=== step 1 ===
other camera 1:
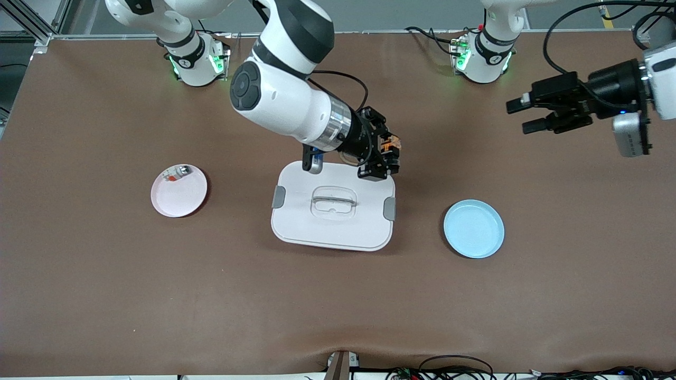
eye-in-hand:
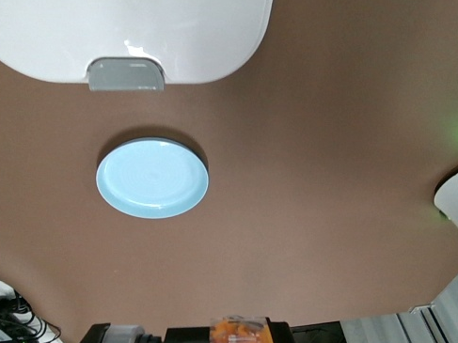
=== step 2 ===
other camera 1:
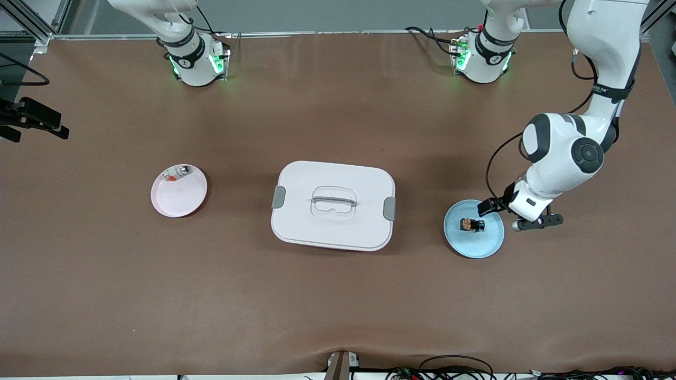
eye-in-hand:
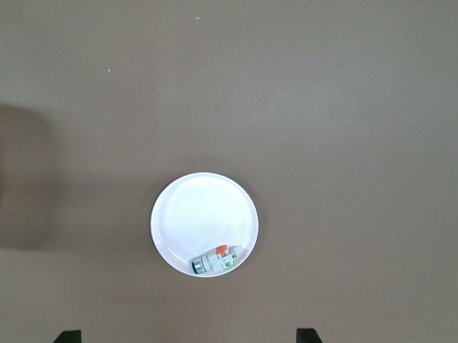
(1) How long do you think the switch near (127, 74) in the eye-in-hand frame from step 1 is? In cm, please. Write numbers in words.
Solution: Six centimetres.
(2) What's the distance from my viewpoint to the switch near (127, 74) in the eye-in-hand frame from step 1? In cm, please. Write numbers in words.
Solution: Thirty-one centimetres.
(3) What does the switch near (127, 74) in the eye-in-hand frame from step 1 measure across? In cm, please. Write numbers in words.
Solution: Three centimetres.
